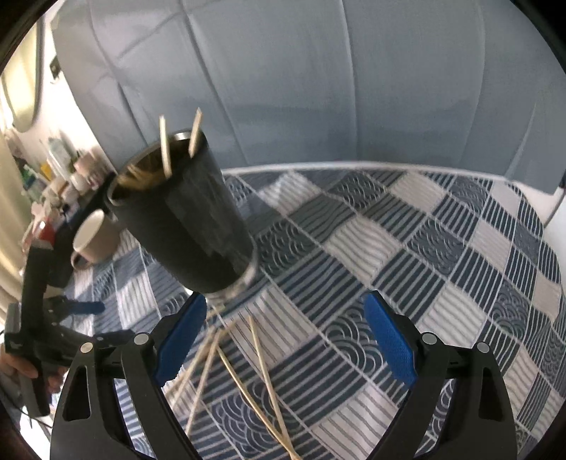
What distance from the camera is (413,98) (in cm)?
22.1

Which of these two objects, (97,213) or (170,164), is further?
(97,213)

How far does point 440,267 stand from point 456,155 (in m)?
0.217

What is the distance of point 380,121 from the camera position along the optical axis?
0.269 metres

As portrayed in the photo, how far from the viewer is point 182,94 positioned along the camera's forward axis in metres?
0.275

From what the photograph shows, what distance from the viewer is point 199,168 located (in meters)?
0.149

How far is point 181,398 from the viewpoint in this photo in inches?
6.71

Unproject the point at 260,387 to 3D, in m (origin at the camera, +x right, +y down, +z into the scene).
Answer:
(-0.022, 0.149, 0.174)

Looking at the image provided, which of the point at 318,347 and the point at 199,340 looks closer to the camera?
the point at 318,347

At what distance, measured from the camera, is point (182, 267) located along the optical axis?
0.192m

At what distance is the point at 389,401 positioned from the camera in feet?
0.457

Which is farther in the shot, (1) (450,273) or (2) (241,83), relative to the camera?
(2) (241,83)

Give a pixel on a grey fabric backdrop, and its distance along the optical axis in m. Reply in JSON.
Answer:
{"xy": [318, 81], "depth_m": 0.241}

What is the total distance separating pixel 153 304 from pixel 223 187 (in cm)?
19.9

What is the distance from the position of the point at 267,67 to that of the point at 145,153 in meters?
0.195

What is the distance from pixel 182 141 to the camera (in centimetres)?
18.6

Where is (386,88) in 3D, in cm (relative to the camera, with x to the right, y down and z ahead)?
(14.2, -20.1, 22.3)

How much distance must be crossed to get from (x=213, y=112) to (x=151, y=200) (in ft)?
0.806
